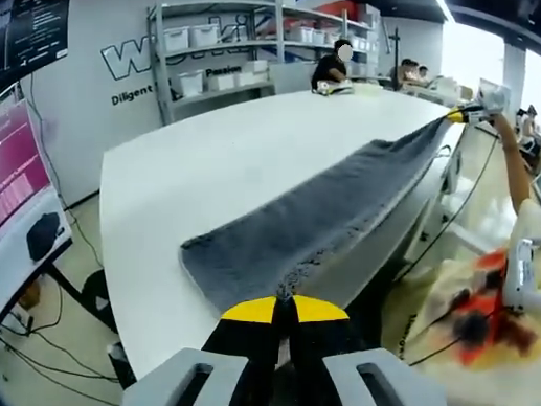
The long grey fluffy towel at pixel (299, 230) and the big white rounded worktop at pixel (216, 158): distance in centimetres? Round it. Digits only. 39
Pixel (241, 49) and pixel (100, 112): distance in centimetres? Round it. Digits only. 207
Pixel (136, 333) and pixel (429, 329): distance in centimetres? Round it. Digits only. 51
Pixel (180, 136) and pixel (395, 317): distance in centimetres? Round it. Digits only. 98
